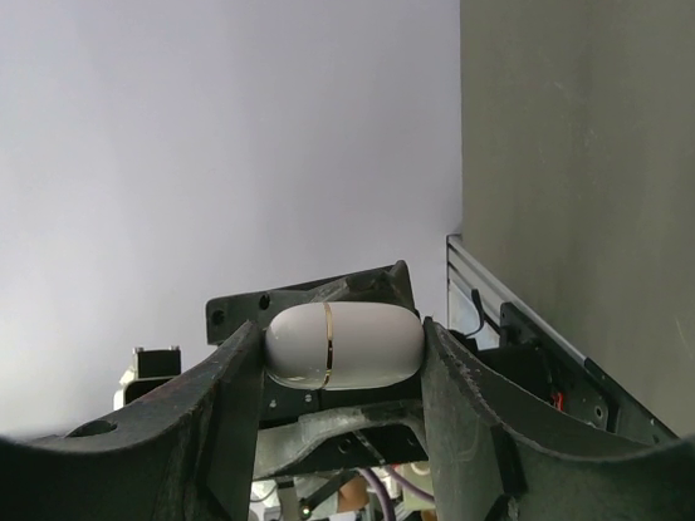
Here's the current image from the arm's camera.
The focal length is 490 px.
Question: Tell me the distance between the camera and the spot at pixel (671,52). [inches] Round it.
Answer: 11

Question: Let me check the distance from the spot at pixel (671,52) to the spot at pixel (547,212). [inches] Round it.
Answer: 7

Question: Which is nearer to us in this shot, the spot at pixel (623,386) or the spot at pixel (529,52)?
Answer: spot at pixel (623,386)

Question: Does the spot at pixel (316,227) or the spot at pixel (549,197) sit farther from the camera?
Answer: spot at pixel (316,227)

